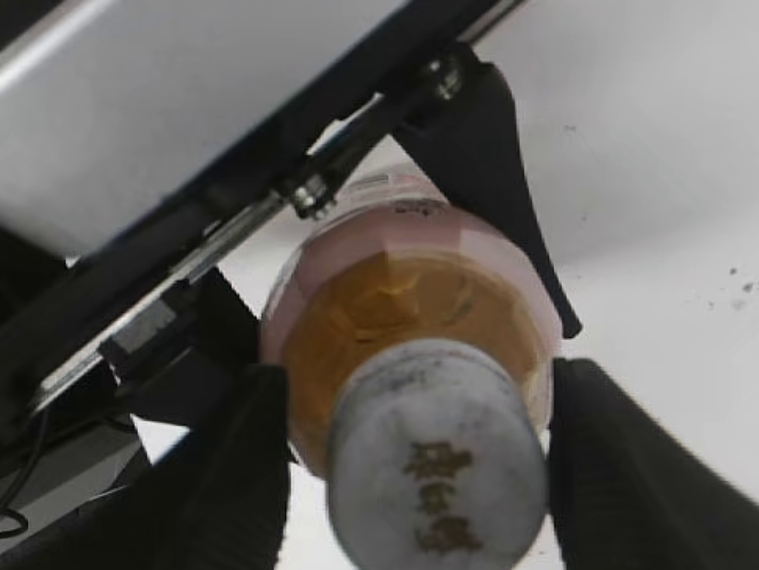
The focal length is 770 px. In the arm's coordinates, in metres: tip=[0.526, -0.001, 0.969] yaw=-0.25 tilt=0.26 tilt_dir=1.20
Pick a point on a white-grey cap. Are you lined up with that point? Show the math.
White-grey cap: at (432, 484)
Spot straight below the gripper: (423, 420)
Offset right in the picture ≈ 0.000 m
Offset up in the picture ≈ 0.002 m
Picture right, in the arm's axes = (cos(yaw), sin(yaw)) = (cos(-0.25), sin(-0.25)) = (0.969, -0.247)
Picture up, in the arm's axes = (-sin(yaw), cos(yaw)) = (0.247, 0.969)
Move = offset right × picture right + offset up × picture up = 0.000 × (0.969, -0.247) + 0.002 × (0.247, 0.969) = (0.000, 0.002) m
Target = tip + move = (0.526, -0.001) + (0.000, 0.002) = (0.526, 0.001) m
Distance to move = √(0.000² + 0.002²) = 0.002 m
Lined up (within 0.02 m)? 0.002 < 0.02, so yes
